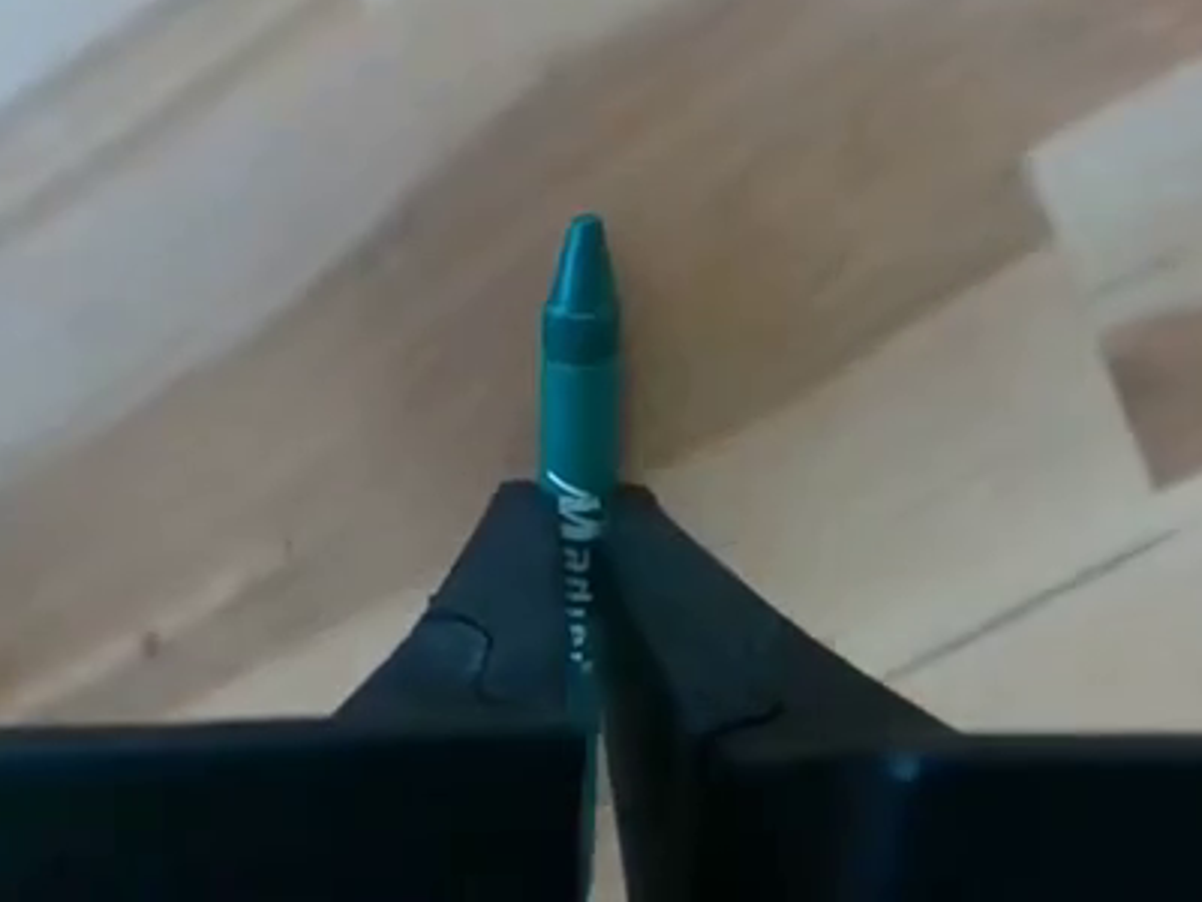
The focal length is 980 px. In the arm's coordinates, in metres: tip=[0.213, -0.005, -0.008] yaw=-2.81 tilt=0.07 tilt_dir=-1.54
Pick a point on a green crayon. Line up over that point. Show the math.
Green crayon: pixel (572, 392)
Spot straight below the gripper: (595, 539)
Gap right in the picture ≈ -0.004 m
Gap up in the picture ≈ 0.020 m
Picture right, in the arm's axes = (cos(yaw), sin(yaw)) = (cos(-2.81), sin(-2.81)) = (-0.946, -0.326)
Picture up, in the arm's axes = (-sin(yaw), cos(yaw)) = (0.326, -0.946)
Move = gap right × picture right + gap up × picture up = -0.004 × (-0.946, -0.326) + 0.020 × (0.326, -0.946) = (0.010, -0.018) m
Goal = tip + move = (0.213, -0.005) + (0.010, -0.018) = (0.223, -0.023) m
Distance to move = √(0.010² + (-0.018)²) = 0.021 m
Lined up before the move (within 0.02 m)? 0.021 ≥ 0.02, so no
